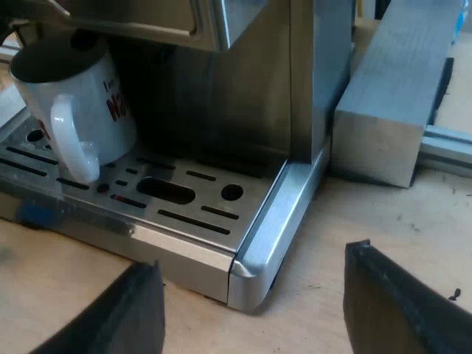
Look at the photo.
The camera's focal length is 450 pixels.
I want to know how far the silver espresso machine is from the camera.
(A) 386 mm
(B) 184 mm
A

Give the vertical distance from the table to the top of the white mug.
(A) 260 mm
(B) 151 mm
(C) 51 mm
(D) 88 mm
B

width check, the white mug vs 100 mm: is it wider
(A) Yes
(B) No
B

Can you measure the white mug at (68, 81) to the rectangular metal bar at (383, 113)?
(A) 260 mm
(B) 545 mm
A

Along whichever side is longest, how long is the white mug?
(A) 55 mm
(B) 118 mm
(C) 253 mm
B

